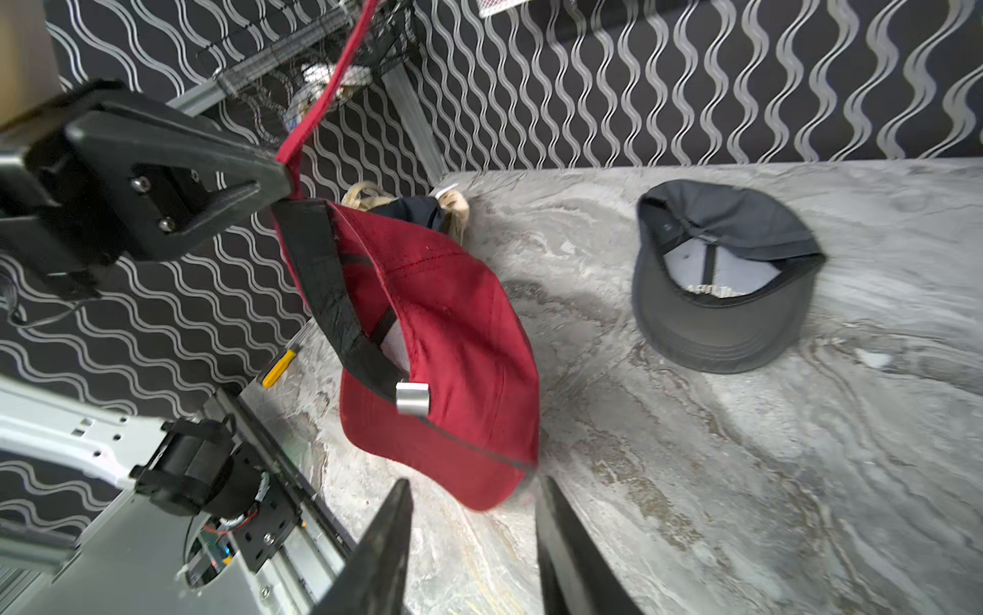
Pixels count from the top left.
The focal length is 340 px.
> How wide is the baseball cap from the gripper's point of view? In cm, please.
14.3
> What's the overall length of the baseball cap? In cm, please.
25.5
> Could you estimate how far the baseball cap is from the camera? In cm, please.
25.8
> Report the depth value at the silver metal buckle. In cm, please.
23.7
